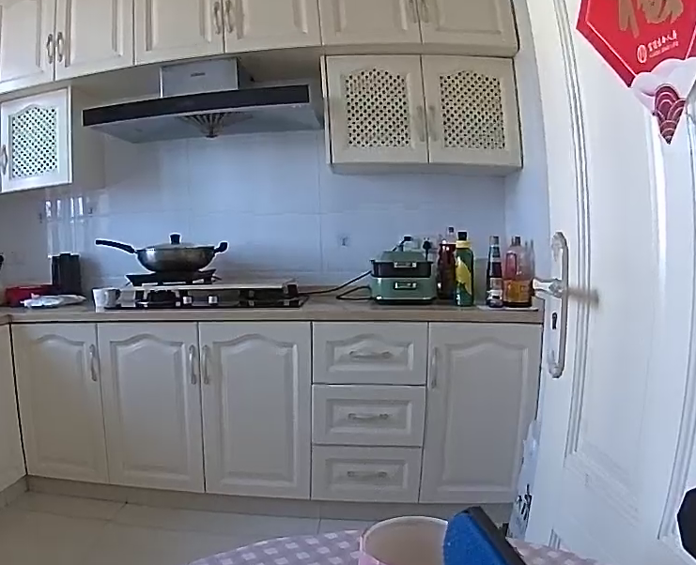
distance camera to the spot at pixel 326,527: 193.6 centimeters
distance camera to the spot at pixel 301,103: 202.2 centimeters
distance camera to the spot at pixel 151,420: 202.4 centimeters
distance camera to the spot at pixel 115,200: 250.4 centimeters
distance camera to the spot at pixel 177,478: 204.0 centimeters
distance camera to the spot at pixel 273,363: 198.8 centimeters
